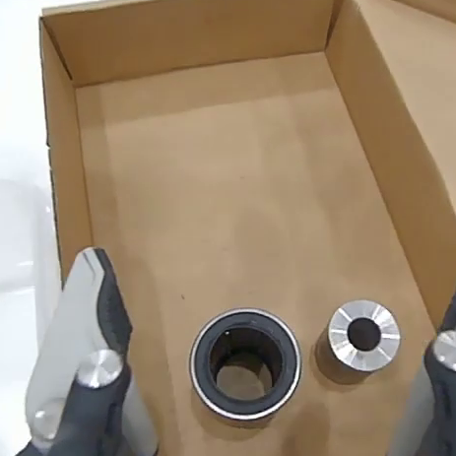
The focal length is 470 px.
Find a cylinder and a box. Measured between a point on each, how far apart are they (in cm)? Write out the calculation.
Cylinder: at (361, 338), depth: about 25.9 cm
Box: at (299, 147), depth: about 35.3 cm
Gap in the image plane: about 12.9 cm
Depth gap = 35.3 - 25.9 = 9.4 cm
Total distance = sqrt(gap in the image plane^2 + depth gap^2) = sqrt(12.9^2 + 9.4^2) = 16.0 cm
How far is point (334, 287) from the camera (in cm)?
31.2
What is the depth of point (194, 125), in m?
0.352
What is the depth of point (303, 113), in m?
0.366
